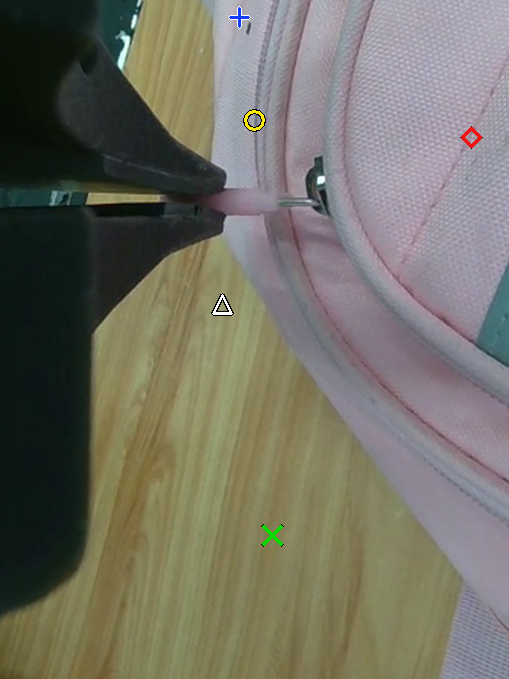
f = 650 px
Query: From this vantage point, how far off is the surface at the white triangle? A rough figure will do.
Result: Looks like 277 millimetres.
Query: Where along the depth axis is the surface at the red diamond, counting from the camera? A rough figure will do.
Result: Approximately 106 millimetres.
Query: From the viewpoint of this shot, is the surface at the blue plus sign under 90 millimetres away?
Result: No
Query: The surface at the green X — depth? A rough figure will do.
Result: Close to 269 millimetres.
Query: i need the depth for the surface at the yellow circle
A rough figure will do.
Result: It's about 143 millimetres away.
